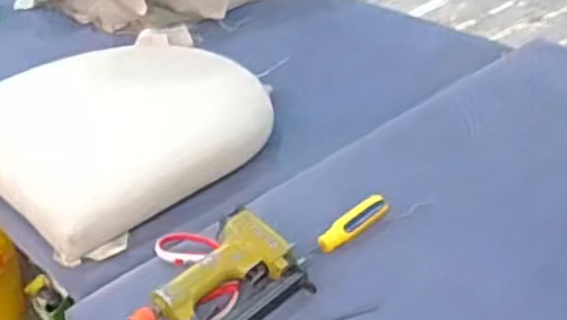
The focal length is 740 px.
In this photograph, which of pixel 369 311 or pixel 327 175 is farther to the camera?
pixel 327 175

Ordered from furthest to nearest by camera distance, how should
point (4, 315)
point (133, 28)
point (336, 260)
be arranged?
1. point (4, 315)
2. point (133, 28)
3. point (336, 260)

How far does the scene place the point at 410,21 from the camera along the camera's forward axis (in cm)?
169.6

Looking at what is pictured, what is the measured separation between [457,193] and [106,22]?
0.935 metres

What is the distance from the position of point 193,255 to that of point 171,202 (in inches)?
4.35

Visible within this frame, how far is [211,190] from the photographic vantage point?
1048mm

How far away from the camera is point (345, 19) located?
1.693 metres

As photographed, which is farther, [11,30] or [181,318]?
[11,30]

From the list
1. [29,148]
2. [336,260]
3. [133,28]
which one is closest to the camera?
[336,260]

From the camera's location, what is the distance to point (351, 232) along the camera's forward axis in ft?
3.089

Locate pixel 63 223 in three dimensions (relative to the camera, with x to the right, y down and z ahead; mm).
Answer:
(-278, 80, 919)

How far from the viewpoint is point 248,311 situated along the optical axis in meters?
0.810

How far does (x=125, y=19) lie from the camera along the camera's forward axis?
1563 mm

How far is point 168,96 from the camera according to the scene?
1111 mm

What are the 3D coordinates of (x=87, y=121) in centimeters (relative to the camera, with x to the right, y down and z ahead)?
(-28.4, -5.6, 105.8)

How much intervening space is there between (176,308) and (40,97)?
46.2 cm

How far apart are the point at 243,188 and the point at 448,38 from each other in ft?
2.410

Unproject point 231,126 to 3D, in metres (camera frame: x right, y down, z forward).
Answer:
(-0.075, -0.048, 1.064)

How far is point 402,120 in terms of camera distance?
1.191m

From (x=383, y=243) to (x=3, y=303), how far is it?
118.5 cm

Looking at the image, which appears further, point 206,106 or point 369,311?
point 206,106

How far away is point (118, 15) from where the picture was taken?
61.88 inches

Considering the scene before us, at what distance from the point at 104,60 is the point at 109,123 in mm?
173
